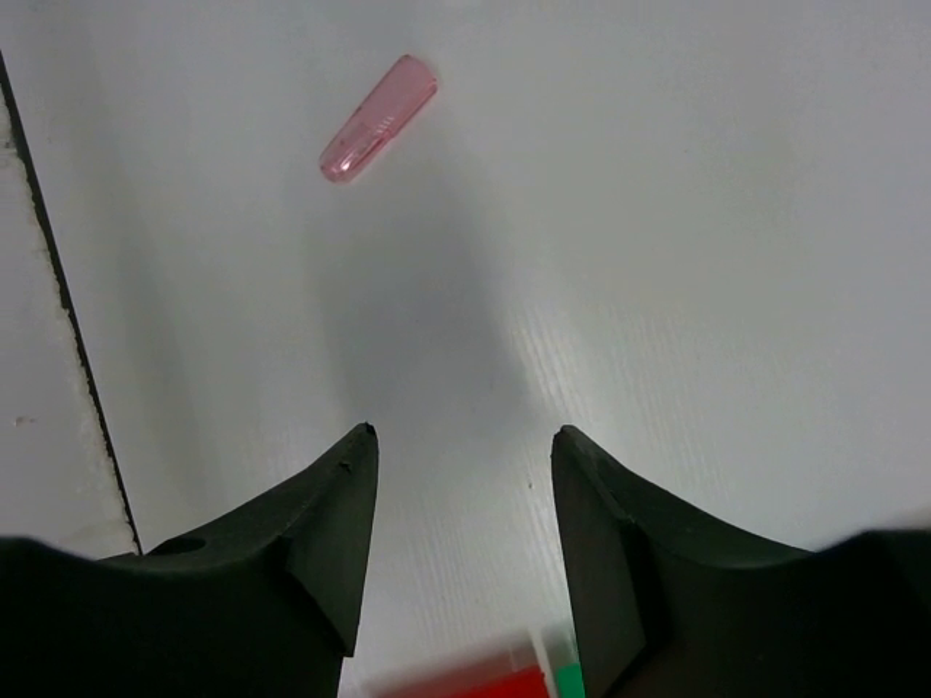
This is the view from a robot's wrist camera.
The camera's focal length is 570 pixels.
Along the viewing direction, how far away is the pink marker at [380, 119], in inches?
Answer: That's 13in.
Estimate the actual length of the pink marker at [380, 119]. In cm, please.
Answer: Best guess, 9cm.
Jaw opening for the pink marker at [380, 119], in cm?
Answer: roughly 3cm
